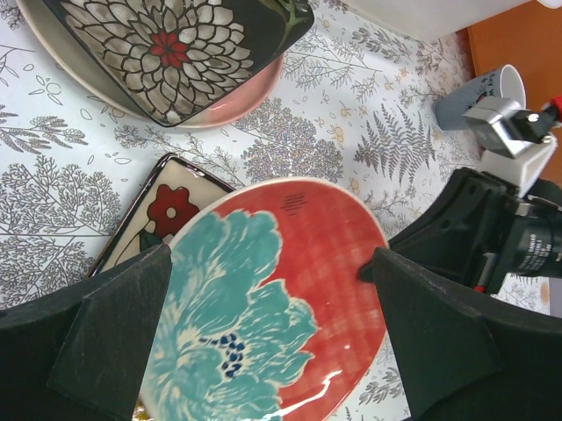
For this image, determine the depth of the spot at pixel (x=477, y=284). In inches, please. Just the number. 10.5
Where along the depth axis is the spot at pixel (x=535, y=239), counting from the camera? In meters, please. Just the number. 0.259
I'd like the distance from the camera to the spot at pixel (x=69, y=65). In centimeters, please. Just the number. 22.4
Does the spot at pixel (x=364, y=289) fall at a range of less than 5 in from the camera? No
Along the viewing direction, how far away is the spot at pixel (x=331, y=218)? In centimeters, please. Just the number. 27.4
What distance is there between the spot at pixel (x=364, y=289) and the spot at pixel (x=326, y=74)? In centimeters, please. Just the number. 22.4
